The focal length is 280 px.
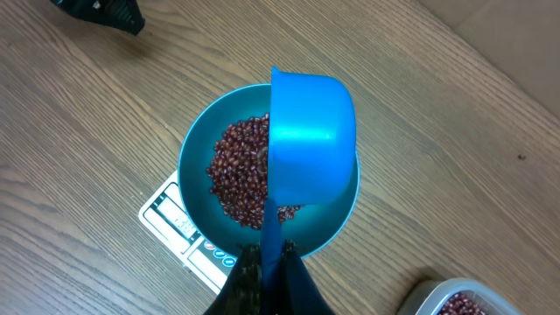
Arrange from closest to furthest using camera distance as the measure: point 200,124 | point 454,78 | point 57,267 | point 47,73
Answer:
point 200,124
point 57,267
point 47,73
point 454,78

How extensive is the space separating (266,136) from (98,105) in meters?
0.23

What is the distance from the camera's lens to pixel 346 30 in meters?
0.40

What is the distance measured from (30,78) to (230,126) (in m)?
0.28

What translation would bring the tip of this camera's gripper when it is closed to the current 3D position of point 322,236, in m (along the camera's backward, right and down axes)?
(-0.171, 0.042, 0.041)

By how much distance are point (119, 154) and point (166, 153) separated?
0.190ft

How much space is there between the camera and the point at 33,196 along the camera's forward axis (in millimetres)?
338

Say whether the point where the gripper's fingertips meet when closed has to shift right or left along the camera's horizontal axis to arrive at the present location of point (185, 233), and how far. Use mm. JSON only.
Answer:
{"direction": "left", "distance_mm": 108}

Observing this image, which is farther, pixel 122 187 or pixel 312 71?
pixel 312 71

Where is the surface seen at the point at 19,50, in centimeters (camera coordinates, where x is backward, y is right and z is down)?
(-35.9, -32.9, -13.5)

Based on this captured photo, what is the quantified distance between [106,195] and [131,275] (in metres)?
0.10

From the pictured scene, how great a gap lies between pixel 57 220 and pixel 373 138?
16.02 inches

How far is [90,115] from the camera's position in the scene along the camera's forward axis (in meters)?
0.35

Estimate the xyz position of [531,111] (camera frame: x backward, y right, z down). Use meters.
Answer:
(-0.401, 0.363, -0.064)

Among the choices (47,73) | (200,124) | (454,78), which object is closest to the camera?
(200,124)

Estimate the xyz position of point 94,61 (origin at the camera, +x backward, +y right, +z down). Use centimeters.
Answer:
(-36.5, -23.7, -12.3)

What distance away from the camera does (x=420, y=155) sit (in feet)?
1.25

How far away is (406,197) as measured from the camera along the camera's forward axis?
14.63 inches

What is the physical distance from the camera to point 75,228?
13.28 inches

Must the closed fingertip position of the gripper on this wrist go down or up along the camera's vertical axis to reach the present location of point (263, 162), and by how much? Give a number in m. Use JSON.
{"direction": "up", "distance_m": 0.028}

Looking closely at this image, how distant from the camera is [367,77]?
0.39m

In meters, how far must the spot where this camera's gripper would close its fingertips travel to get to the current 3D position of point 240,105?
0.22

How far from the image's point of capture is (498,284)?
36.6cm

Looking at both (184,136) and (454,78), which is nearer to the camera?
(184,136)

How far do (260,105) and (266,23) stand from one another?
0.16 m

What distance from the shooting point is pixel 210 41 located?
0.38 metres

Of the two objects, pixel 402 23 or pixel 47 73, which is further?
pixel 402 23
